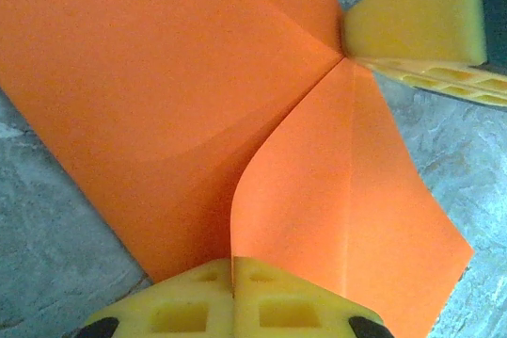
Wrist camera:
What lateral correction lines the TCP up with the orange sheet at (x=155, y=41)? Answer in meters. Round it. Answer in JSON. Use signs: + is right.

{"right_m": -0.02}

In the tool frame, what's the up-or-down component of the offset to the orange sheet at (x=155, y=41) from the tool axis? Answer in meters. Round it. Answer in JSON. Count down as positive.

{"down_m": -0.06}

